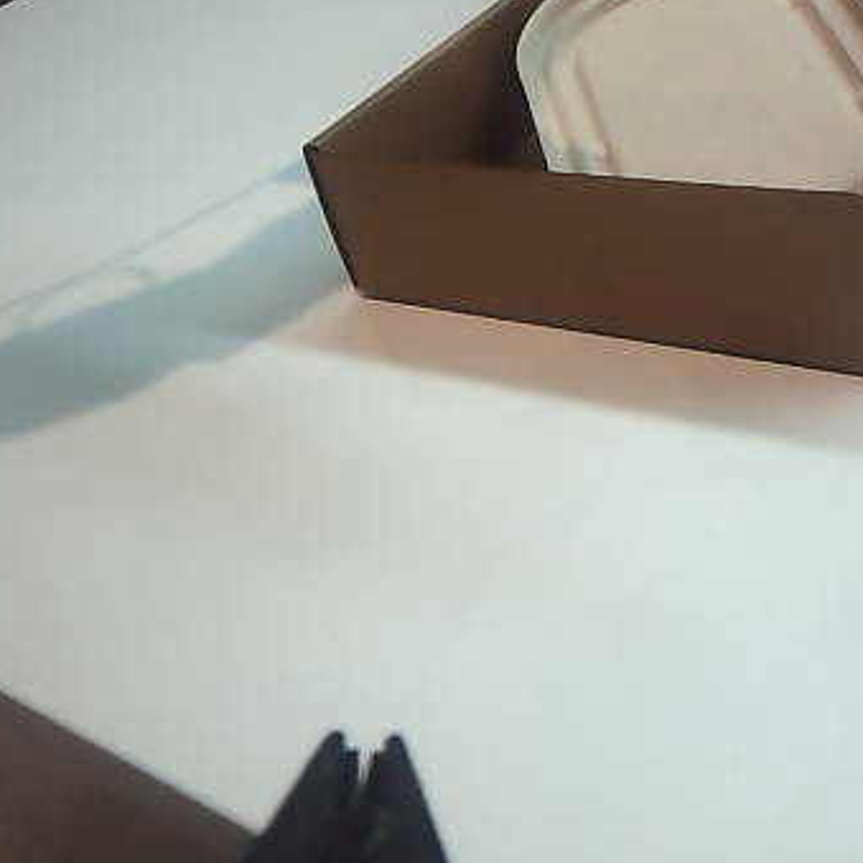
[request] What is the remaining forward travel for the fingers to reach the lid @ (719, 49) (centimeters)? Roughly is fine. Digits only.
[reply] 36
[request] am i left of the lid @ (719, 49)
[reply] yep
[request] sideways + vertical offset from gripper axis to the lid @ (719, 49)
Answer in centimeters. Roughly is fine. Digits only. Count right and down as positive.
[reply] [9, 5]
